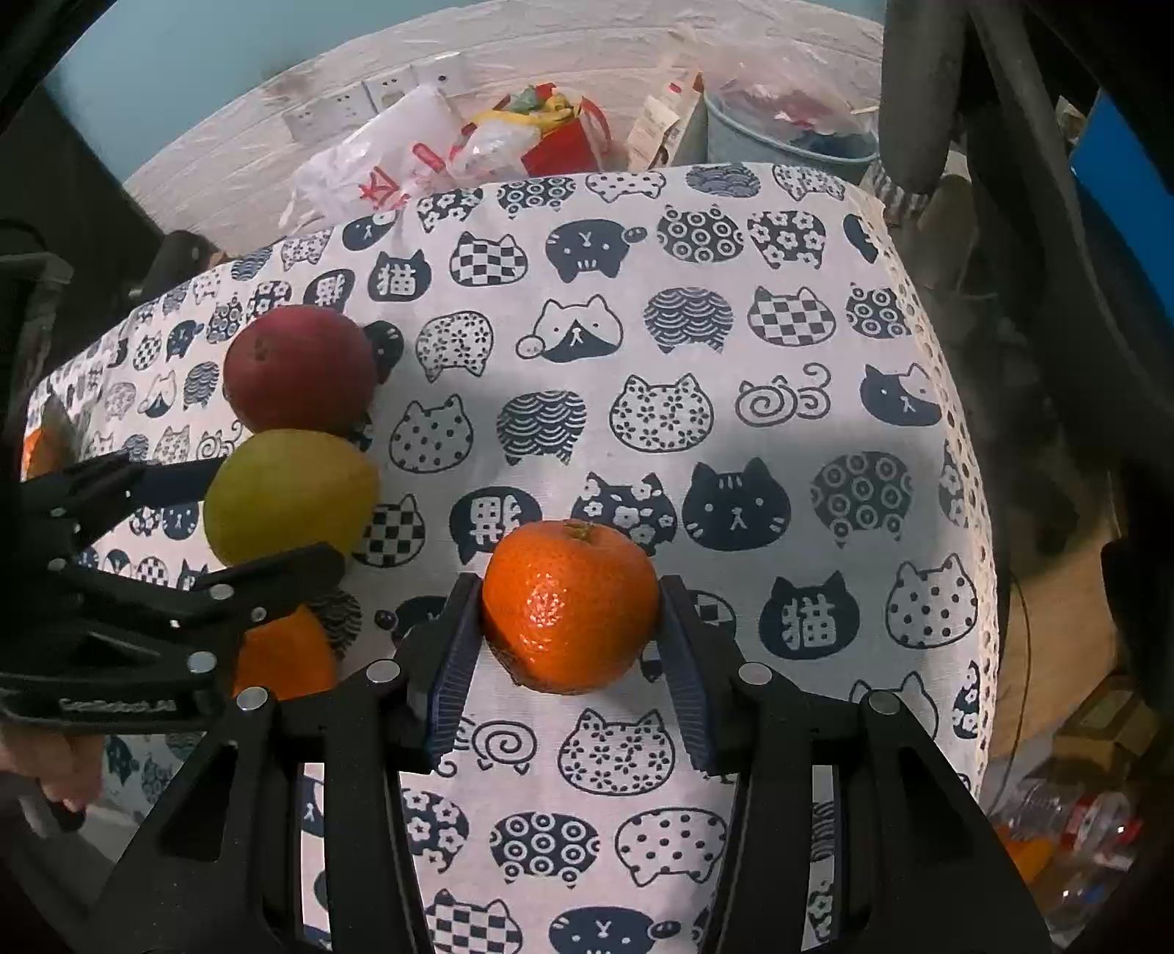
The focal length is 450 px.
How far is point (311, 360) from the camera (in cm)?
16.2
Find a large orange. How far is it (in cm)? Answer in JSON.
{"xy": [569, 594], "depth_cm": 9.7}
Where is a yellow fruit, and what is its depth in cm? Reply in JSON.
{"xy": [287, 488], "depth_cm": 14.2}
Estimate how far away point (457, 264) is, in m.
0.208
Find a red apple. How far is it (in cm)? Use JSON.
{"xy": [299, 369], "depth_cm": 16.0}
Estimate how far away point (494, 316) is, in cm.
20.5
